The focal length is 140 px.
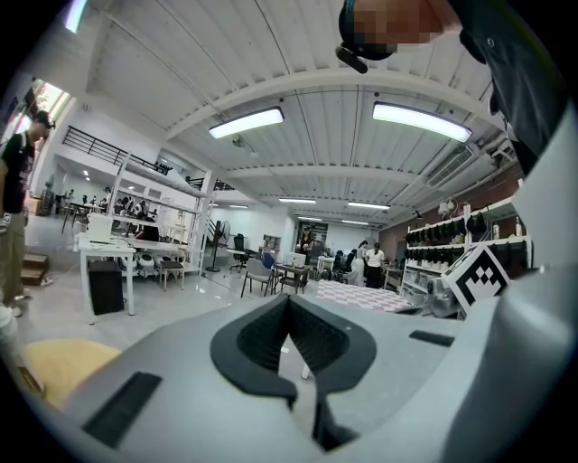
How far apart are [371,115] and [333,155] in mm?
1128

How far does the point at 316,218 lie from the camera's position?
16.048ft

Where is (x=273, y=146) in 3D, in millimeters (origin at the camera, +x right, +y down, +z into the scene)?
(-272, -1649, 2435)

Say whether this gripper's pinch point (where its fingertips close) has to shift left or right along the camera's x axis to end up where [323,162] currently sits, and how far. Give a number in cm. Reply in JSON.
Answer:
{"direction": "right", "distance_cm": 79.4}

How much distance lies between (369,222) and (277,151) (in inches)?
161.40

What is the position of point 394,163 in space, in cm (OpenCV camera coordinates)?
(213.6, -132.0, 213.5)

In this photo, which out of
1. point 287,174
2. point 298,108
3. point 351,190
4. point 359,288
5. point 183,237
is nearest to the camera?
point 359,288

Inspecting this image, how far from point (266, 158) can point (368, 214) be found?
158.79 inches

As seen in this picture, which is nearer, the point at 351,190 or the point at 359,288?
the point at 359,288

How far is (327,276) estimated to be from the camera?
13.973ft

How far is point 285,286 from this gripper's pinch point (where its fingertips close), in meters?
3.60

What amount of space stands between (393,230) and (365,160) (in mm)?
4054

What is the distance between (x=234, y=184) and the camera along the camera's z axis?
13.124ft

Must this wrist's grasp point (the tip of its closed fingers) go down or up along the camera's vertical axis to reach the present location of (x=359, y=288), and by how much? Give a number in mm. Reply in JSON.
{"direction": "down", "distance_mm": 578}

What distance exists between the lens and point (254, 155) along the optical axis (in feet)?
7.65

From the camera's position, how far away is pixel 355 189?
3.64 metres

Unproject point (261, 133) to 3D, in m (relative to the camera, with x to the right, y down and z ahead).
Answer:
(-0.453, -1.711, 2.106)

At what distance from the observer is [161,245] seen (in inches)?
82.32

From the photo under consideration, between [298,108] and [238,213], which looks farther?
[238,213]

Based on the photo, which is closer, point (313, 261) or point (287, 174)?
point (287, 174)

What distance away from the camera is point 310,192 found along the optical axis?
445.2 cm

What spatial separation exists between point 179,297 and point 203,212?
214.1 cm

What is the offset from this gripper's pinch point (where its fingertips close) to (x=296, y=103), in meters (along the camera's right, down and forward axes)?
(0.122, -1.735, 1.318)

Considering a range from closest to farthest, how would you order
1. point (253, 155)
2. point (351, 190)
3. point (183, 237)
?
1. point (253, 155)
2. point (351, 190)
3. point (183, 237)

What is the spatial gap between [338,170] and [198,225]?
11.847 ft

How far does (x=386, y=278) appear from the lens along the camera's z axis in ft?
13.27

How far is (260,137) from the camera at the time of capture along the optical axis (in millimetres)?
2228
